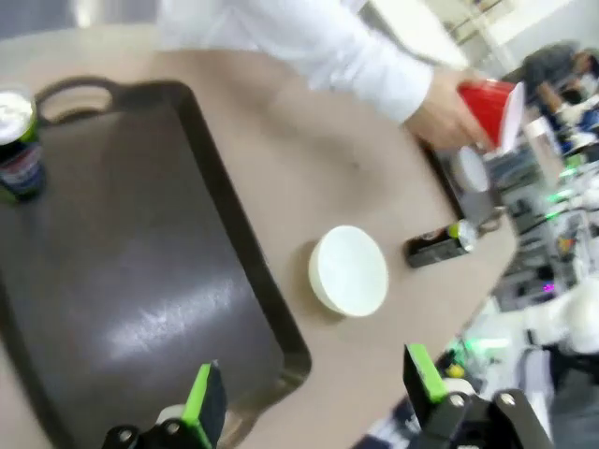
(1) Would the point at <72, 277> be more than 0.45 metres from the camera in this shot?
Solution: nope
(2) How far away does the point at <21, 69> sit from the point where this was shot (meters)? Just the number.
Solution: 0.266
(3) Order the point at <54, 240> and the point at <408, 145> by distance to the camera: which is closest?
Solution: point at <54, 240>
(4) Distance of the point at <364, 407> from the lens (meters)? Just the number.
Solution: 0.407
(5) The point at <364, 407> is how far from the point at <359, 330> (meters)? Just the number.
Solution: 0.107
